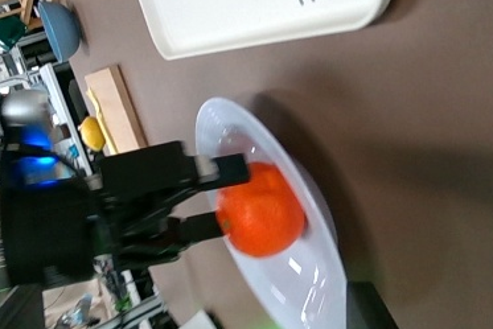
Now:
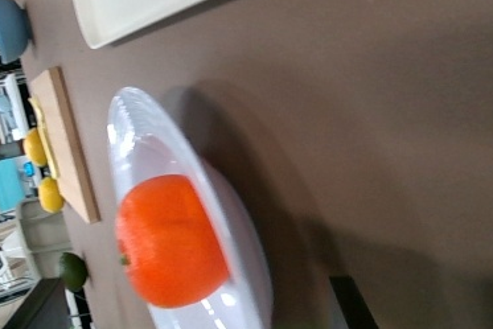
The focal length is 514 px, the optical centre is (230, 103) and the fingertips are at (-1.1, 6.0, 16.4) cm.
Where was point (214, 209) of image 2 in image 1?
[297, 183]
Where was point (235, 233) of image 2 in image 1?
[312, 199]
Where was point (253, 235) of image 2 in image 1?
[322, 201]
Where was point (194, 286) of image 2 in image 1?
[282, 239]
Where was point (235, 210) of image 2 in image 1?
[309, 183]
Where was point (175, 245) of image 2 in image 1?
[264, 209]
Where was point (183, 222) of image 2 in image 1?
[268, 193]
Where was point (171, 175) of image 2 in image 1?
[258, 160]
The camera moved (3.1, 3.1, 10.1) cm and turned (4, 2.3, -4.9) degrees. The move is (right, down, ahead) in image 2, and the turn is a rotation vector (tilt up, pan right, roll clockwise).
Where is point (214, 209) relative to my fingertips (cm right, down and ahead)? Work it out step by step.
In image 1: (297, 183)
Lens distortion: small
With the camera's turn undone = (297, 183) rotated by (-4, -2.3, 4.9) degrees = (268, 224)
Disparity in x = 268 - 214 = 54 px
Pixels from centre = 268 - 230 = 38 px
Depth = (focal length * move right - pixels from centre * move ahead) / disparity = (514 * 3.1 - 38 * 10.1) / 54 = (1593.4 - 383.8) / 54 = 1209.6 / 54 = 22.4 cm
Right of the camera = (x - centre x) * depth / focal length = (214 - 230) * 22.4 / 514 = -0.7 cm
Down from the camera = (y - centre y) * depth / focal length = (209 - 103) * 22.4 / 514 = 4.6 cm
Offset = (right, down, depth) - fingertips = (-0.7, 4.6, 22.4) - (-1.1, 6.0, 16.4) = (0.4, -1.4, 6.0) cm
Between the fingers? no
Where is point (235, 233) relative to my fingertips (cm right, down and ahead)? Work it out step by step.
In image 1: (312, 199)
Lens distortion: small
With the camera's turn undone = (312, 199) rotated by (-4, -2.3, 4.9) degrees = (282, 242)
Disparity in x = 282 - 235 = 47 px
Pixels from centre = 282 - 230 = 52 px
Depth = (focal length * move right - pixels from centre * move ahead) / disparity = (514 * 3.1 - 52 * 10.1) / 47 = (1593.4 - 525.2) / 47 = 1068.2 / 47 = 22.7 cm
Right of the camera = (x - centre x) * depth / focal length = (235 - 230) * 22.7 / 514 = 0.2 cm
Down from the camera = (y - centre y) * depth / focal length = (233 - 103) * 22.7 / 514 = 5.7 cm
Offset = (right, down, depth) - fingertips = (0.2, 5.7, 22.7) - (-1.1, 6.0, 16.4) = (1.3, -0.3, 6.3) cm
Between the fingers? no
